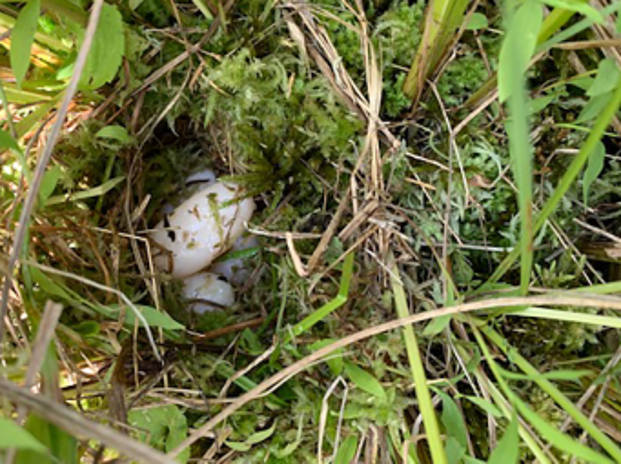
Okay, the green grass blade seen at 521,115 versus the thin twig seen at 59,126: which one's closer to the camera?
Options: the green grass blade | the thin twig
the green grass blade
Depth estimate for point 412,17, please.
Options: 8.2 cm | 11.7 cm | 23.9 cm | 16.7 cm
23.9 cm
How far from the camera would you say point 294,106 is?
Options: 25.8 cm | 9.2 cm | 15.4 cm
25.8 cm
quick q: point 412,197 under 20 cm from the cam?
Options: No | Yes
No
